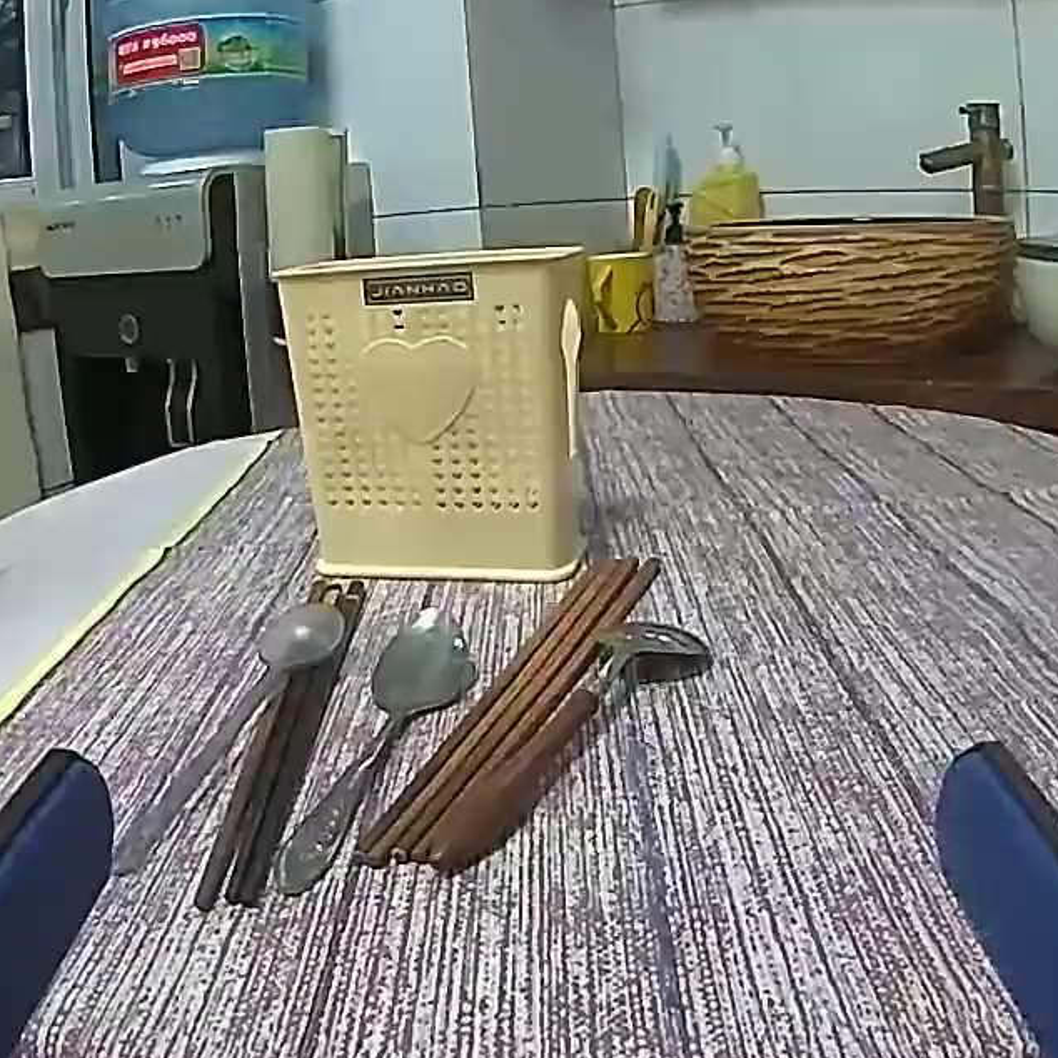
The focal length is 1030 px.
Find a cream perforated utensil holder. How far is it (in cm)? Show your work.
Pixel: (438, 421)
Edges: (299, 416), (579, 416)
Span in the image = 579 − 299 = 280 px
Real span ≈ 13.6 cm
Distance from the camera = focal length × real span / span in the image = 1030 × 13.6 / 280 = 50.0 cm
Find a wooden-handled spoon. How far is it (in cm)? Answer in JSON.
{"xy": [638, 663], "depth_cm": 39.6}
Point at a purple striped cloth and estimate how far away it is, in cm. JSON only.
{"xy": [771, 888], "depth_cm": 25.2}
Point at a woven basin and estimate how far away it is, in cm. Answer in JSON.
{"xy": [855, 287], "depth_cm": 95.9}
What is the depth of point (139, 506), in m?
0.659
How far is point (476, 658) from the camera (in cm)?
41.0
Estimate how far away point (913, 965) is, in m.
0.212
